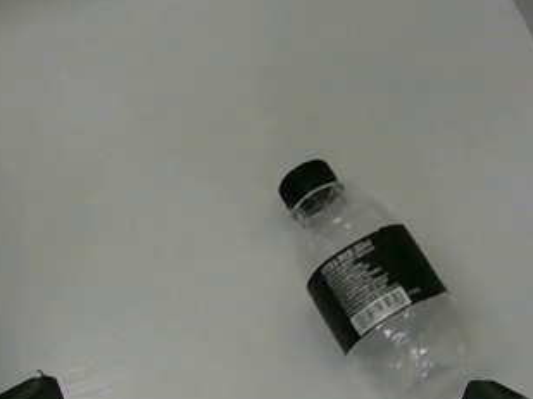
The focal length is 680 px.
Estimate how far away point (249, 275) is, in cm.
39.1
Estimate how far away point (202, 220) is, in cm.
40.0
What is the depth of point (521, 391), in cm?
37.5
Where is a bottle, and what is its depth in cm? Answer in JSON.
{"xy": [376, 291], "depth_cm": 32.4}
